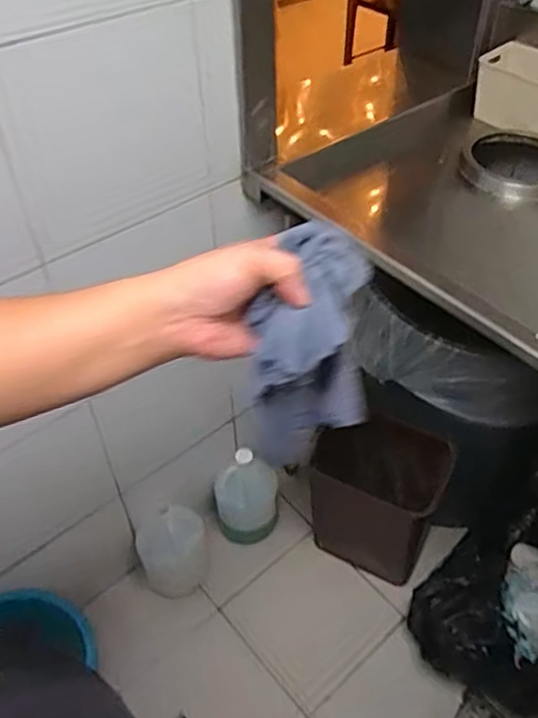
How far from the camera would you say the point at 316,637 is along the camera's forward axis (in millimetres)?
1542

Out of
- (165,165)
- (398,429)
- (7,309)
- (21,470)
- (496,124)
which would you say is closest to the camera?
(7,309)

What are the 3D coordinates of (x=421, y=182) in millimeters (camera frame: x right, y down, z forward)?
(305, -351, 1252)

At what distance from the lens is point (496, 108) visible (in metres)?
1.341

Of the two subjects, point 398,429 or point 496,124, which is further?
point 398,429

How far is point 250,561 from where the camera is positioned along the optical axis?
1.676 meters

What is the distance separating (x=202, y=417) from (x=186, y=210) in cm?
54.8

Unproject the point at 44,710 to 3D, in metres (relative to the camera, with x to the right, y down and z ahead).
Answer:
(-0.097, 0.153, 0.295)

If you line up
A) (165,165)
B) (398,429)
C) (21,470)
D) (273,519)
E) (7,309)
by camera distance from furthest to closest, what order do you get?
(273,519) > (398,429) > (21,470) > (165,165) > (7,309)

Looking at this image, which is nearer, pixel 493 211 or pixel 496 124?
pixel 493 211

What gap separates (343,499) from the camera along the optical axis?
5.623 feet

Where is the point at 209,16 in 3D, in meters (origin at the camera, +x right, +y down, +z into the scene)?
(-0.082, -0.487, 0.907)

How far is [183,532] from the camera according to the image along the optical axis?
1.549 meters

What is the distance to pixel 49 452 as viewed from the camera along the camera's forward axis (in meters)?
1.163

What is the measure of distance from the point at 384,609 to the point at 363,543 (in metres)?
0.172

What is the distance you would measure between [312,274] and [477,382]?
80.7 cm

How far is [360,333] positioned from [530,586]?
70.9 centimetres

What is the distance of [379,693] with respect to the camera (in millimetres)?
1425

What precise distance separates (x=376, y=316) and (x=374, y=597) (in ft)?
2.463

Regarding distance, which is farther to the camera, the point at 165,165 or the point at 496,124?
the point at 496,124

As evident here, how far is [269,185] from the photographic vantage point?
1.162 m

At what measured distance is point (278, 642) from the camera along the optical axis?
1552mm

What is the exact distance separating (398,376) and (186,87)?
2.192 feet
